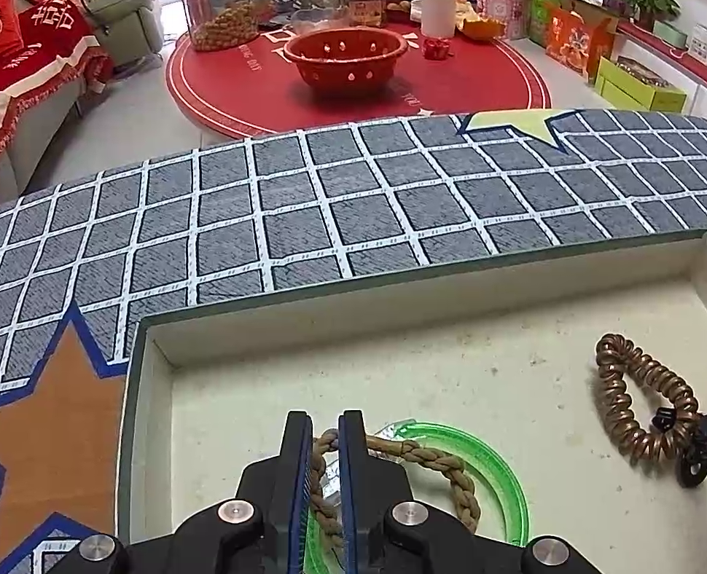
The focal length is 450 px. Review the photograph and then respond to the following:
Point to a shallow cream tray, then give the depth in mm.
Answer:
[469,321], 210 mm

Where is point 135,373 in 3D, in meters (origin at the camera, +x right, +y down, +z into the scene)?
(-0.088, 0.035, 0.165)

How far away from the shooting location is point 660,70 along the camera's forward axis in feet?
4.779

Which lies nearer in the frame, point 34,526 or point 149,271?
point 34,526

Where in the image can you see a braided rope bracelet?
(439, 467)

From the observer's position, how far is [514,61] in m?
0.764

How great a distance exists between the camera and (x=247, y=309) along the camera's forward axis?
0.186 metres

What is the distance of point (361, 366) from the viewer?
0.199 metres

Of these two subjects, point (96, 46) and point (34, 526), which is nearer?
point (34, 526)

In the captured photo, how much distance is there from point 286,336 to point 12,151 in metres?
1.305

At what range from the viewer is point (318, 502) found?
5.55 inches

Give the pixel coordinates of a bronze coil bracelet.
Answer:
(643, 394)

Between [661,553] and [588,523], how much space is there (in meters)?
0.041

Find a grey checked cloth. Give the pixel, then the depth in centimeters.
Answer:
(323, 205), 28.3 centimeters

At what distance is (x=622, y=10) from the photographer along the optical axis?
1.680 m

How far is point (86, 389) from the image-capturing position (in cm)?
19.6

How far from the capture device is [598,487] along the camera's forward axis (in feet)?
0.506

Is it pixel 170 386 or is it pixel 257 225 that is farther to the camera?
pixel 257 225

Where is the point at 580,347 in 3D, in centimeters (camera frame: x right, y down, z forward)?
(11.2, 2.8, 20.1)

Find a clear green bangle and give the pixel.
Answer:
[506, 481]

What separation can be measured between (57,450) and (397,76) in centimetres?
70.8

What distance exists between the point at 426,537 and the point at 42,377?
22.8 centimetres
